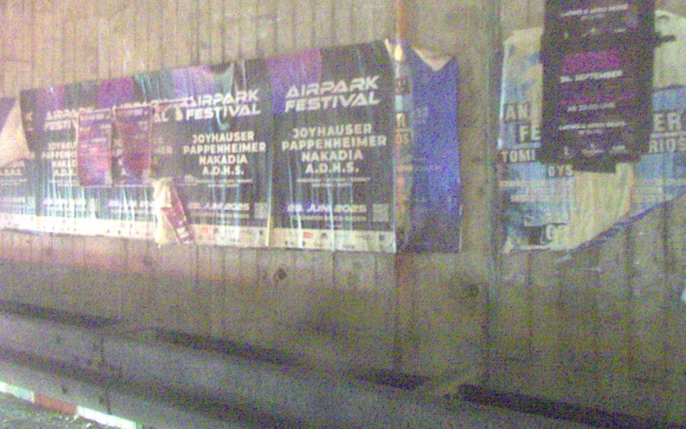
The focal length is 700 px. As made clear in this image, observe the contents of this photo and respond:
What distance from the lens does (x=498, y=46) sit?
105 inches

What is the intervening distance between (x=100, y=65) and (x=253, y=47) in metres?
1.02

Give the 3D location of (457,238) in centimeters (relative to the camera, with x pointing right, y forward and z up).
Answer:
(42, 277, -9)

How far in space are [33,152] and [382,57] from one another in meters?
2.35

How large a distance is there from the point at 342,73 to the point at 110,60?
143 cm

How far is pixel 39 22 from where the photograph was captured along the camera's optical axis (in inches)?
153

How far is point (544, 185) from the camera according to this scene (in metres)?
2.59

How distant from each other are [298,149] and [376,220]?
465 millimetres

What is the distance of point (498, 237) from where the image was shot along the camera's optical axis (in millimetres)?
2726

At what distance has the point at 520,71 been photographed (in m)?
2.63

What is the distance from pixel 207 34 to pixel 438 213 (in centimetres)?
139

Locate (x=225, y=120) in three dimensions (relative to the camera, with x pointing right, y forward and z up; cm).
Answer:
(-54, 318, 42)

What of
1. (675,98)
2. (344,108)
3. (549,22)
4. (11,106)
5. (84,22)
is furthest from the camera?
(11,106)

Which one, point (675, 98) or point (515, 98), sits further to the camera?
point (515, 98)

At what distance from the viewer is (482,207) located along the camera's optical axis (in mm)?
2729

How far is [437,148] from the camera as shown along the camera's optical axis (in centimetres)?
283

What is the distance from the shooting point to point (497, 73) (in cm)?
269

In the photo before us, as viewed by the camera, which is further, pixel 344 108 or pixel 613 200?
pixel 344 108

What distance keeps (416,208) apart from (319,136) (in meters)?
0.51

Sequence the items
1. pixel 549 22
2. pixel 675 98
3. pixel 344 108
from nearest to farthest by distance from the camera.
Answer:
pixel 675 98
pixel 549 22
pixel 344 108

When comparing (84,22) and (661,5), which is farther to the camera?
(84,22)

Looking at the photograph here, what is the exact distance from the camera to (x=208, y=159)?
3288 mm

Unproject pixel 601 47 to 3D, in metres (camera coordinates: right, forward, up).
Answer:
(0.84, 2.51, 0.54)
